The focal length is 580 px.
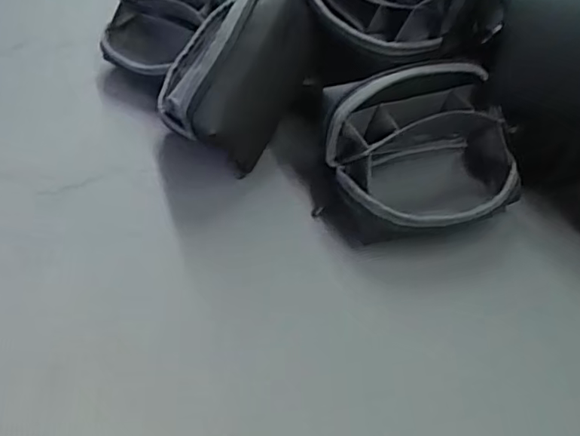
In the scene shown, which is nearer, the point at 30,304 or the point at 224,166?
the point at 30,304

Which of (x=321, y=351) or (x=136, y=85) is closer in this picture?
(x=321, y=351)

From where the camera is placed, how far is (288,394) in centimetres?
56.3

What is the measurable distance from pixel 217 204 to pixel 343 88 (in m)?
0.163

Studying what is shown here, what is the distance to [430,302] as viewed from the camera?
20.92 inches

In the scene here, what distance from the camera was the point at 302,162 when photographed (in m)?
0.603

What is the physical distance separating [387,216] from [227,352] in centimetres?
21.3

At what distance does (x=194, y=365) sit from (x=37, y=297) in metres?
0.158

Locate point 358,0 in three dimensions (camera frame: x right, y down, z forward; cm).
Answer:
(6.2, -19.9, 52.8)

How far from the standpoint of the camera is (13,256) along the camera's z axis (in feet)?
1.717

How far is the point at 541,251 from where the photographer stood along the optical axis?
495 millimetres

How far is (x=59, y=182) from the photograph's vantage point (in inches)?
23.03

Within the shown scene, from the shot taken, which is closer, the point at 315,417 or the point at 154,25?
the point at 315,417

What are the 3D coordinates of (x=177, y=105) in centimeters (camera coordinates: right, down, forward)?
(-10.6, -10.6, 54.5)

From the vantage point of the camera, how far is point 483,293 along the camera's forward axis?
1.680 feet

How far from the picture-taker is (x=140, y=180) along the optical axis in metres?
0.584

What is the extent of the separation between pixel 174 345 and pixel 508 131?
0.393 metres

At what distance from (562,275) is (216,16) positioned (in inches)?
16.61

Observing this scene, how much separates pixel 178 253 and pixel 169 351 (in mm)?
97

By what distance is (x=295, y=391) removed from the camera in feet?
1.843

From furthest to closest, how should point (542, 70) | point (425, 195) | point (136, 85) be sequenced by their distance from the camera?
point (136, 85) > point (425, 195) > point (542, 70)

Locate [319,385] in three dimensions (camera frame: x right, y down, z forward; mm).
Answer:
(29, 162, 561)

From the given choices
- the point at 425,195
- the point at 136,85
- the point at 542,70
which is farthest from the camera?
the point at 136,85
